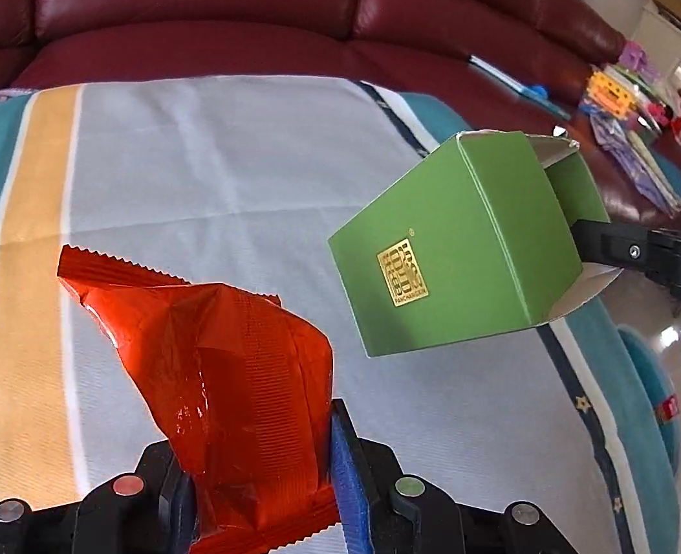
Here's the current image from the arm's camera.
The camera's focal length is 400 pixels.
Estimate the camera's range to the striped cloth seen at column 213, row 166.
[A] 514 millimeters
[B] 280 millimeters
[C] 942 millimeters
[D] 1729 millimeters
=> B
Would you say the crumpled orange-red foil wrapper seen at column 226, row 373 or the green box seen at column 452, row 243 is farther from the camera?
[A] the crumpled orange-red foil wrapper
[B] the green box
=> B
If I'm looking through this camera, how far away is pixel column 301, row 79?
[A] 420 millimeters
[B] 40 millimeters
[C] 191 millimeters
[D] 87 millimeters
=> A
